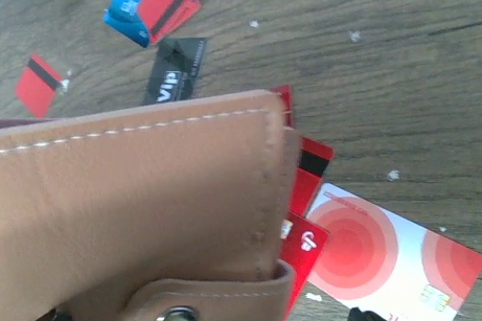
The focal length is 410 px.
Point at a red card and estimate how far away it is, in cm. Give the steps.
Location: (40, 81)
Opposite edges: (26, 106), (49, 66)
Apparent size = √((49 − 26)² + (106 − 66)²) = 46 px
Actual size ≈ 5.4 cm
Depth = focal length × actual size ÷ apparent size = 410 × 5.4 ÷ 46 = 48.1 cm
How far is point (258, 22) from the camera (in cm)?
28.1
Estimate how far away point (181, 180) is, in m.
0.077
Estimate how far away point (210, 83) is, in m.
0.299
